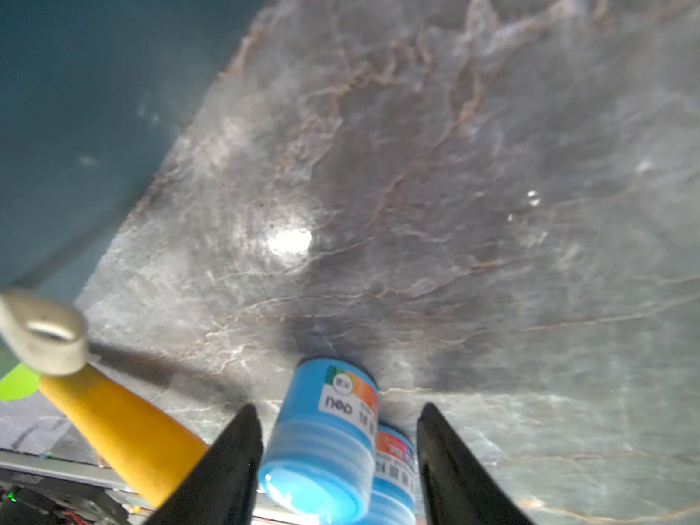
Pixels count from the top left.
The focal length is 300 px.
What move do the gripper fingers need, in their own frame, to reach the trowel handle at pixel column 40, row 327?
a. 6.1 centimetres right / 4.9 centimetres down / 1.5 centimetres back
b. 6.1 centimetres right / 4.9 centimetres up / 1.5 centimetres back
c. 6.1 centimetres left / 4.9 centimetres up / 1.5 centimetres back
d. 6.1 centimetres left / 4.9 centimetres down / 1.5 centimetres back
c.
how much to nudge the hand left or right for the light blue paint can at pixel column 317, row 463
0.5 centimetres left
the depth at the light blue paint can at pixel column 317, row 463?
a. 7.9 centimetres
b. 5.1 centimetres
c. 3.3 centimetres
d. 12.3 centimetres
a.
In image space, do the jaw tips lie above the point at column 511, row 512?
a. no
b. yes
b.
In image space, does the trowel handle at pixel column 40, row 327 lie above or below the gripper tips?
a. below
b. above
b.
